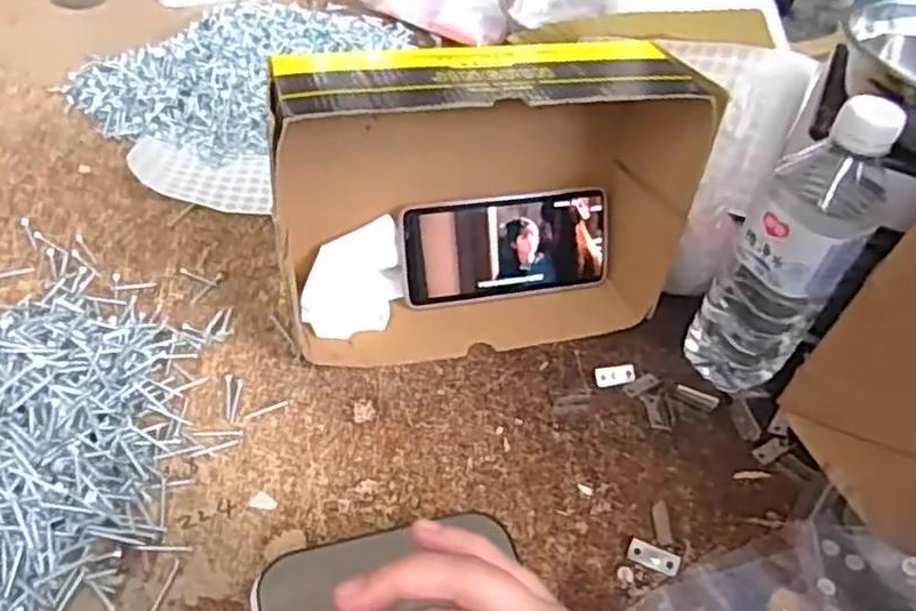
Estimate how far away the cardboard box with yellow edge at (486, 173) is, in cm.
51.7
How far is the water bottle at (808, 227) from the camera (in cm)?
47.9
